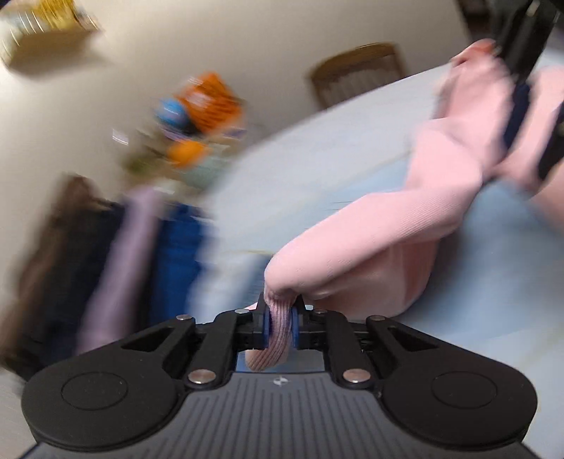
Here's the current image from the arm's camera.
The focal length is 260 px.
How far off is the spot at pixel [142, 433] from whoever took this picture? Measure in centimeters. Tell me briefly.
Looking through the camera, the spot at pixel [142, 433] is about 3.6 centimeters away.
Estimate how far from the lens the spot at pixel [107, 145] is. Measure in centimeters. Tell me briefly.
The camera sees the spot at pixel [107, 145] at a depth of 64.3 centimeters.
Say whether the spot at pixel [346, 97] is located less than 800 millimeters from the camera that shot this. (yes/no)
no
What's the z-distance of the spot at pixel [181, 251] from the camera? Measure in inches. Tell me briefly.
The spot at pixel [181, 251] lies at roughly 14.9 inches from the camera.
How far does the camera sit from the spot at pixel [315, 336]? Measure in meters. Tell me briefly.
From the lens, the spot at pixel [315, 336] is about 0.092 meters away.
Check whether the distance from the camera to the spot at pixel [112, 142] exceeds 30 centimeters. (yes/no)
yes
